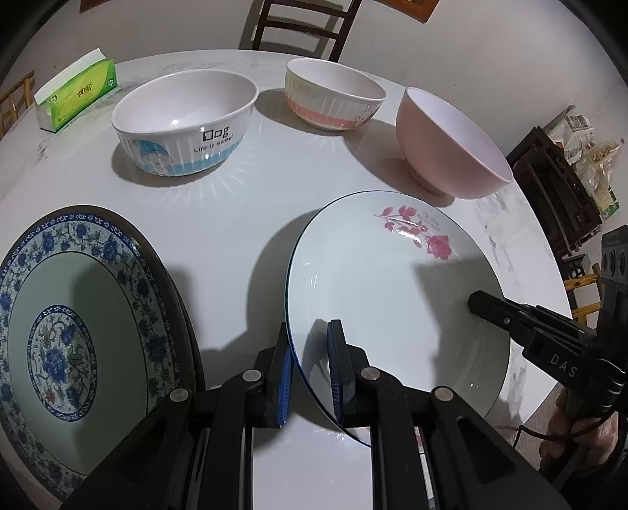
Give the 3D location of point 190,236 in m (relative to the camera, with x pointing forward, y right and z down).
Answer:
(0.147, -0.082, -0.021)

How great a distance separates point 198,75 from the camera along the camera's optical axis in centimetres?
14.9

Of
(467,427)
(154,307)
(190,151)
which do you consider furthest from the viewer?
(190,151)

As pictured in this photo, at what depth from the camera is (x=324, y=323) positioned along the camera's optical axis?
130 millimetres

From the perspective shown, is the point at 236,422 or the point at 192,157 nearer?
the point at 236,422

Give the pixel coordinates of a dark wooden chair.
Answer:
(347, 26)

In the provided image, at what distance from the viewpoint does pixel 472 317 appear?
161mm

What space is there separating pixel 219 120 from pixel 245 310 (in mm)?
116

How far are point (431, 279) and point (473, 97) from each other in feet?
5.241

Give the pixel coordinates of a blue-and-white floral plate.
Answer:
(70, 314)

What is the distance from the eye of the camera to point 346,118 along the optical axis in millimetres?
206

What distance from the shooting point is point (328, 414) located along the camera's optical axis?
0.298 feet

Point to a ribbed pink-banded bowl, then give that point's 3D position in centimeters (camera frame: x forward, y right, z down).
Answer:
(334,98), at (18.1, 2.0, -15.4)

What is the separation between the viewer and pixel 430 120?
0.159m

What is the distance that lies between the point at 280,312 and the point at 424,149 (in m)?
0.185

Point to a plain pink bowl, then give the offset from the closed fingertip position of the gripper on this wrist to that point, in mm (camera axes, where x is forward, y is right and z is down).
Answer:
(443, 144), offset (32, 110, -137)

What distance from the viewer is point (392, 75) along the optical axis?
873 mm

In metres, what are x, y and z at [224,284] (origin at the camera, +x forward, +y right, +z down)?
(0.140, -0.054, 0.011)

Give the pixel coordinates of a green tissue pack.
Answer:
[74,93]

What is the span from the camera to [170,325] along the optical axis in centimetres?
9.8

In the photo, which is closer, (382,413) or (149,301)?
(382,413)

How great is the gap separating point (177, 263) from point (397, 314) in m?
0.148
